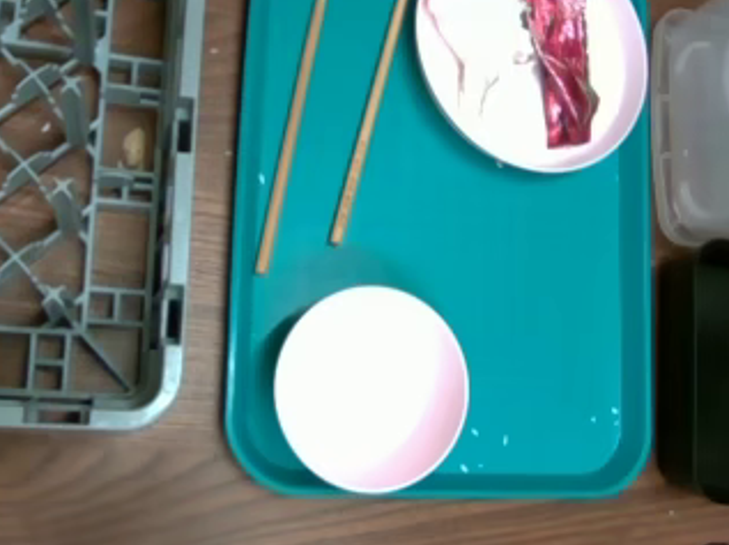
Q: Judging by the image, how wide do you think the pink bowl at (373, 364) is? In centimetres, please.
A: Around 11.9cm.
